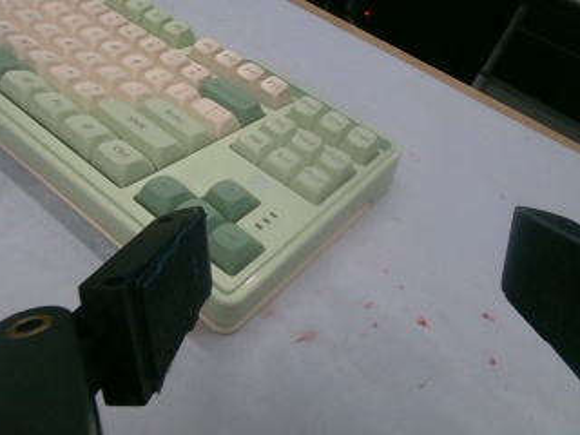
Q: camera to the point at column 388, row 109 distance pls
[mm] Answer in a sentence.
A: By my estimate, the point at column 388, row 109 is 345 mm from the camera.
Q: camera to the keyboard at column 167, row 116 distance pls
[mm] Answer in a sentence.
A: By my estimate, the keyboard at column 167, row 116 is 206 mm from the camera.
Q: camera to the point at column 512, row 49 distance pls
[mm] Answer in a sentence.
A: By my estimate, the point at column 512, row 49 is 1403 mm from the camera.
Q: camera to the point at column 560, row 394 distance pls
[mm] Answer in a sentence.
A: By my estimate, the point at column 560, row 394 is 174 mm from the camera.
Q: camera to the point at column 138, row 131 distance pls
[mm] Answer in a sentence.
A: By my estimate, the point at column 138, row 131 is 192 mm from the camera.
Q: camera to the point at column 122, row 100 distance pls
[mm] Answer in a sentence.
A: By my estimate, the point at column 122, row 100 is 215 mm from the camera.
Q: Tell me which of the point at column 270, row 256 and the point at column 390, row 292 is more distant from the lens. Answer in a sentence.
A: Depth comparison of the point at column 270, row 256 and the point at column 390, row 292: the farther is the point at column 390, row 292.
